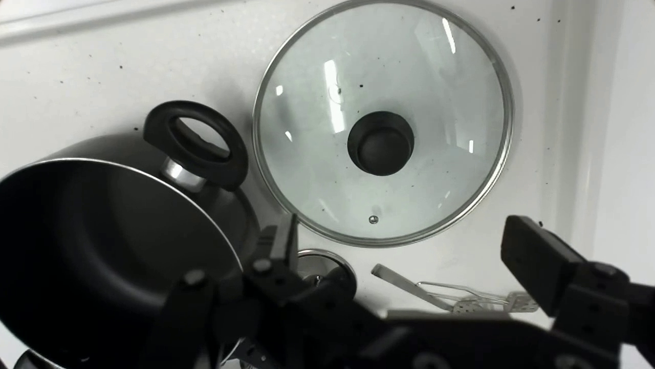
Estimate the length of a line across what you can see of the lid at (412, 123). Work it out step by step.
Real span ~ 25.0 cm
Endpoints: (254, 123), (511, 123)
Span in pixels = 511 - 254 = 257 px
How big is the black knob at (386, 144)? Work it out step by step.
Real span ~ 6.2 cm
Endpoints: (350, 132), (411, 153)
Span in pixels = sqrt((411 - 350)**2 + (153 - 132)**2) = 65 px
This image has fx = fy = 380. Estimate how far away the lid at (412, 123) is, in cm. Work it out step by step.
Depth = focal length * real span / span in pixels = 380 * 25.0 / 257 = 37.0 cm
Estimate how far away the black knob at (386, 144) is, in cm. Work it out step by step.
Depth = focal length * real span / span in pixels = 380 * 6.2 / 65 = 36.2 cm
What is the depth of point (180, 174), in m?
0.295
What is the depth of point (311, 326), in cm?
8.8
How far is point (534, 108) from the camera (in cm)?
35.5
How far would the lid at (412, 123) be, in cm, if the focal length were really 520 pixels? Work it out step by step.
Depth = focal length * real span / span in pixels = 520 * 25.0 / 257 = 50.6 cm
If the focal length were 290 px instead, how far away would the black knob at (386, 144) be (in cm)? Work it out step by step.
Depth = focal length * real span / span in pixels = 290 * 6.2 / 65 = 27.7 cm
